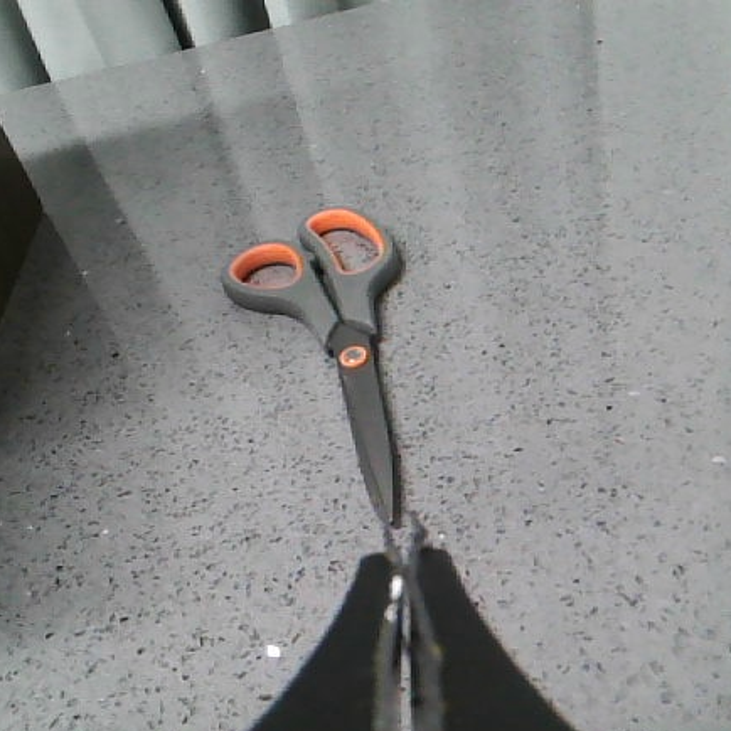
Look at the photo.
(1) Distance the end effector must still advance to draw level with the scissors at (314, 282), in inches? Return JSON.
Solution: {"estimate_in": 9.8}
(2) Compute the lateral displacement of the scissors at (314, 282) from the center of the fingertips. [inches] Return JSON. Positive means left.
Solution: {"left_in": 1.4}
